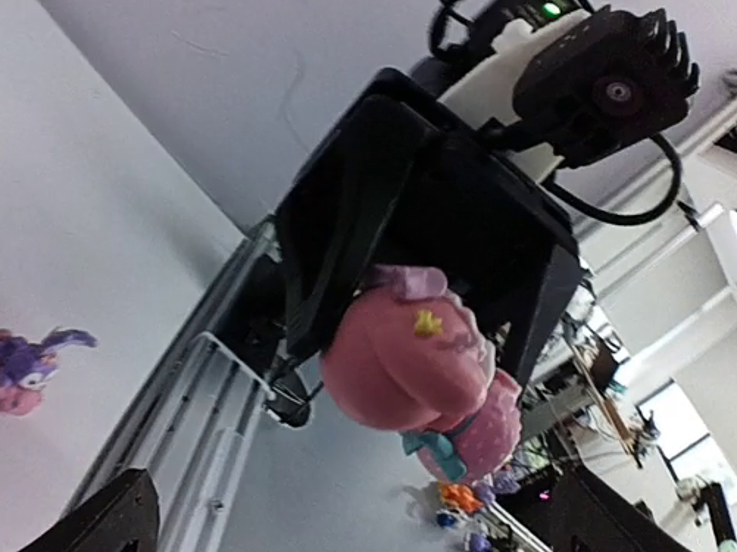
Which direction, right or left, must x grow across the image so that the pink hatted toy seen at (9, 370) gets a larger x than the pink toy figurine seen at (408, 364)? left
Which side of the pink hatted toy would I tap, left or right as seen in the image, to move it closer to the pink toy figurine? left
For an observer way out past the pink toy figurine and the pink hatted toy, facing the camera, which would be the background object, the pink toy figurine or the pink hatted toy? the pink toy figurine
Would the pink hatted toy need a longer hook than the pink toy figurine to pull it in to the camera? yes
